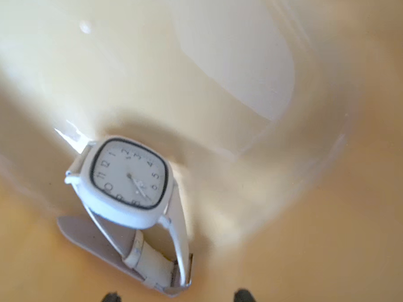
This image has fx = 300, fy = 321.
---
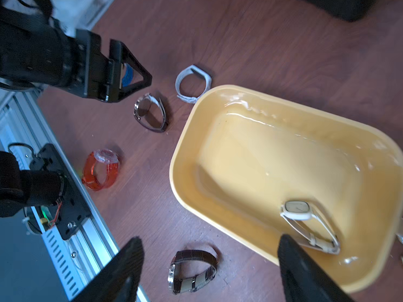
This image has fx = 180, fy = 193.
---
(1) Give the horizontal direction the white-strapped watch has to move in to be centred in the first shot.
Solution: right
